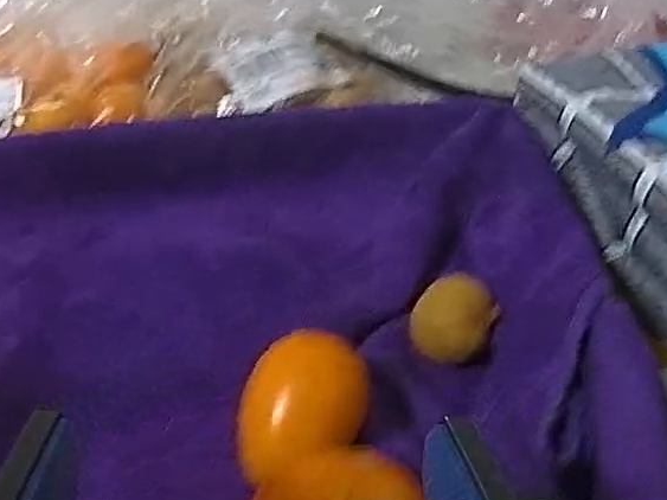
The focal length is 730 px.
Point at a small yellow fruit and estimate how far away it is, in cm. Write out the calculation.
Pixel: (455, 319)
Edge pixels: (420, 353), (486, 287)
Span in pixels = sqrt((486 - 420)^2 + (353 - 287)^2) = 93 px
Physical span: about 2.7 cm
Distance = focal length * physical span / span in pixels = 730 * 2.7 / 93 = 21.2 cm
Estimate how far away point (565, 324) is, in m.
0.178
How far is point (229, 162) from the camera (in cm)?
29.0
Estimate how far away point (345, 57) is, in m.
0.326
